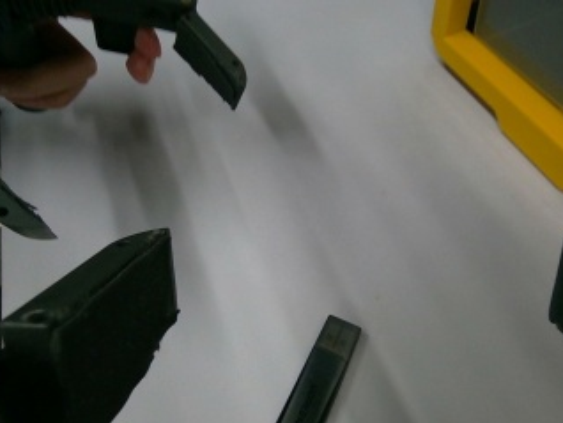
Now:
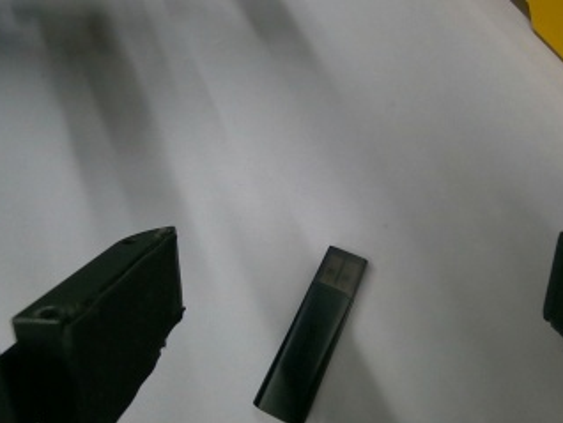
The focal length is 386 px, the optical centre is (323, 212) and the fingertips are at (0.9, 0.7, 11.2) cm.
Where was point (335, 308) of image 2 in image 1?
[333, 370]
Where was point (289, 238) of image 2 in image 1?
[295, 308]
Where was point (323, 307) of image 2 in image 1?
[322, 367]
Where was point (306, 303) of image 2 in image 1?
[308, 365]
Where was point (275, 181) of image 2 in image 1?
[283, 257]
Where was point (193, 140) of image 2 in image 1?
[216, 220]
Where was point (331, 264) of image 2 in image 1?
[330, 331]
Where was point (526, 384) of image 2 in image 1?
out of view
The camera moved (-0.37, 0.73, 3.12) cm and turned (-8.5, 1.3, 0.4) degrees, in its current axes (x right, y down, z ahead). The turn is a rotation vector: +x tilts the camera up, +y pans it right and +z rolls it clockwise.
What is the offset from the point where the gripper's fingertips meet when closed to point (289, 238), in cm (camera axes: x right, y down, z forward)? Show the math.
In image 1: (295, 308)
Lens distortion: small, but the shift is too small to rely on once the turn is undone
Estimated depth ≈ 15.6 cm
Right of the camera = (x − centre x) × depth / focal length = (289 − 323) × 15.6 / 386 = -1.4 cm
Down from the camera = (y − centre y) × depth / focal length = (238 − 212) × 15.6 / 386 = 1.1 cm
From the fingertips = (right, down, depth) − fingertips = (-1.4, 1.1, 15.6) − (0.9, 0.7, 11.2) = (-2.3, 0.4, 4.4) cm
Between the fingers? no
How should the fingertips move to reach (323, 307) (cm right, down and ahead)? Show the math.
In image 1: (322, 367)
Lens distortion: small
Corrected for the turn = (322, 367) rotated by (8.5, -1.3, -0.4) degrees = (314, 304)
Parallax in x = 314 − 323 = -9 px, too small to triangulate
Estimated depth ≈ 13.6 cm
Right of the camera = (x − centre x) × depth / focal length = (323 − 323) × 13.6 / 386 = 0.0 cm
Down from the camera = (y − centre y) × depth / focal length = (307 − 212) × 13.6 / 386 = 3.3 cm
From the fingertips = (right, down, depth) − fingertips = (0.0, 3.3, 13.6) − (0.9, 0.7, 11.2) = (-0.9, 2.6, 2.4) cm
Between the fingers? no
